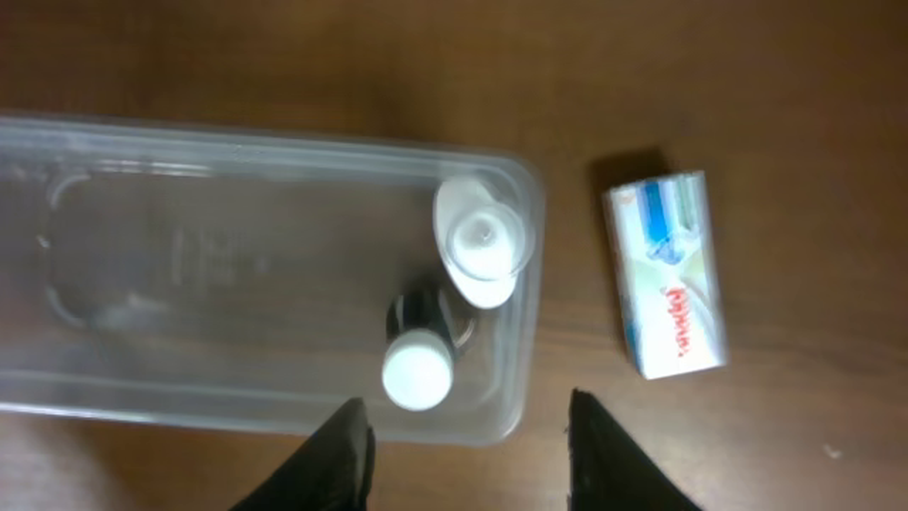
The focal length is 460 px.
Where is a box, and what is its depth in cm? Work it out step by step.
Location: (657, 207)
Edge pixels: (652, 180), (684, 372)
Apparent size = √((684 − 652)² + (372 − 180)²) = 195 px
Physical size ≈ 12.2 cm
Depth = focal length × physical size ÷ apparent size = 460 × 12.2 ÷ 195 = 28.8 cm
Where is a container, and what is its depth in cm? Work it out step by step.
Location: (213, 253)
Edge pixels: (253, 431), (274, 138)
Apparent size = √((274 − 253)² + (431 − 138)²) = 294 px
Physical size ≈ 19.9 cm
Depth = focal length × physical size ÷ apparent size = 460 × 19.9 ÷ 294 = 31.1 cm
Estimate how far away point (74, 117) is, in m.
0.30
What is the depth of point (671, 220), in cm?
28.0
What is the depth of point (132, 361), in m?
0.31
